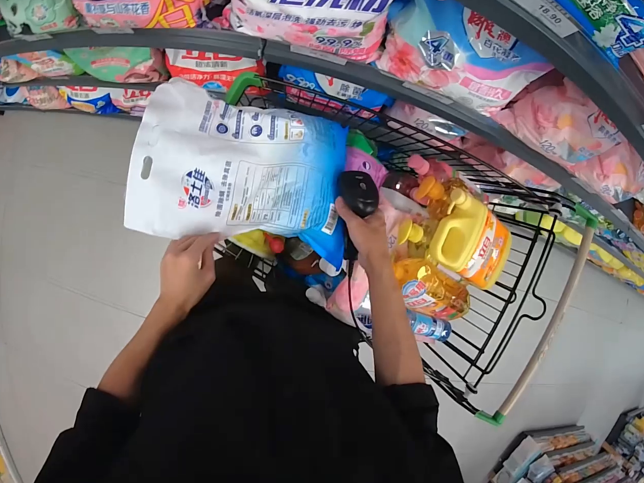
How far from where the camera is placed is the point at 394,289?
18.12 inches

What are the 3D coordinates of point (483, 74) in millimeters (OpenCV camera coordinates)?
(263, -265, 403)

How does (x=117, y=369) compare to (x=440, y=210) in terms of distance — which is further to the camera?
(x=440, y=210)

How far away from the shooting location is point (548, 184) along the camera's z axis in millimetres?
739

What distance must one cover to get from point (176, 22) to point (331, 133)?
1.186 feet

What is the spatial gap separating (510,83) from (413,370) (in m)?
0.49

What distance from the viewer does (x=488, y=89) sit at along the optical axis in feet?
1.41

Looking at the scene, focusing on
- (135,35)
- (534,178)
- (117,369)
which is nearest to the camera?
(117,369)

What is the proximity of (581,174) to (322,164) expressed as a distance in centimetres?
63.7

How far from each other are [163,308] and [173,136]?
27.7cm

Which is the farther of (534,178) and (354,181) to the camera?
(534,178)

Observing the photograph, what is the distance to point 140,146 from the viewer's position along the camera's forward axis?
17.06 inches

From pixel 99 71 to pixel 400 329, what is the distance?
96.3cm

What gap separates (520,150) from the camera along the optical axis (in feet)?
2.08

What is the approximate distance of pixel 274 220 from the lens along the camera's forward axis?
0.50m

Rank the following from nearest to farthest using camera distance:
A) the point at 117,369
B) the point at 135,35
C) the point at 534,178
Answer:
1. the point at 117,369
2. the point at 135,35
3. the point at 534,178

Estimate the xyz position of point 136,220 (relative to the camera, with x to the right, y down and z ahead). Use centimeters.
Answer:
(-30.4, -3.8, 45.3)

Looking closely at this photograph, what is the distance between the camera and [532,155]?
625mm

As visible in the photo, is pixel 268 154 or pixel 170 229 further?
pixel 268 154

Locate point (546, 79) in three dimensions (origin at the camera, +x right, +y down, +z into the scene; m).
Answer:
(0.401, -0.284, 0.391)

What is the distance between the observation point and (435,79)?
1.452 feet

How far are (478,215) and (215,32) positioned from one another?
604 mm

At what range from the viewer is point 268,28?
1.295ft
